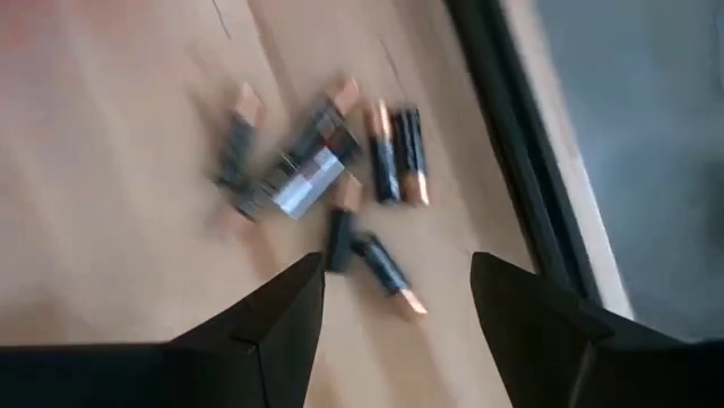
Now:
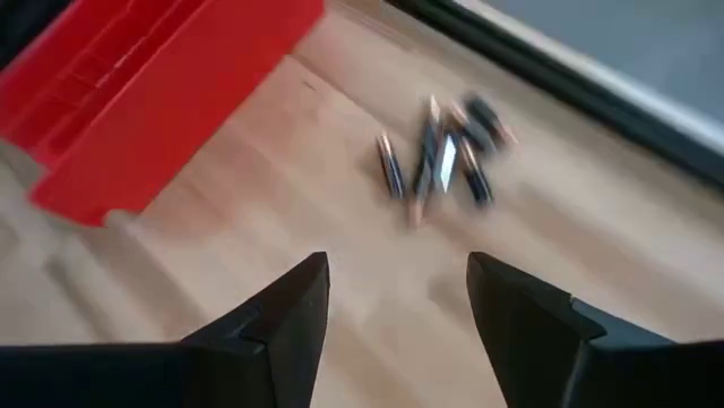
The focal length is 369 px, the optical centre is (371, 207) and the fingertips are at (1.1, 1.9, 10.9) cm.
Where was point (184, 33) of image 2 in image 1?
out of view
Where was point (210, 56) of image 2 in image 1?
out of view
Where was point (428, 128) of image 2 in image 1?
[325, 112]
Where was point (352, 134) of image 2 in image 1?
[219, 50]
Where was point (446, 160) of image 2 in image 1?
[318, 176]
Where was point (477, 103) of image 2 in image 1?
[407, 120]
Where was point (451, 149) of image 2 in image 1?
[334, 168]
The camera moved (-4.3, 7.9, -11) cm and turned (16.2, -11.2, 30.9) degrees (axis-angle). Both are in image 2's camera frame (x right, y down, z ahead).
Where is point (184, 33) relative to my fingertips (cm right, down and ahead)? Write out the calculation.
Same point in image 1: out of view, so can't triangulate
Depth by eye ≈ 26.3 cm
Right of the camera ≈ -13.5 cm
Down from the camera ≈ -12.5 cm
From the fingertips = (right, down, depth) - fingertips = (-13.5, -12.5, 26.3) - (1.1, 1.9, 10.9) = (-14.6, -14.4, 15.4) cm
Between the fingers? no
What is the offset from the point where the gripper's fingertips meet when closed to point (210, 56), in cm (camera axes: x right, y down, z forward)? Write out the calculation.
Same point in image 1: out of view, so can't triangulate
Depth by eye ≈ 29.2 cm
Right of the camera ≈ -12.8 cm
Down from the camera ≈ -12.1 cm
From the fingertips = (right, down, depth) - fingertips = (-12.8, -12.1, 29.2) - (1.1, 1.9, 10.9) = (-13.9, -14.0, 18.3) cm
Between the fingers? no
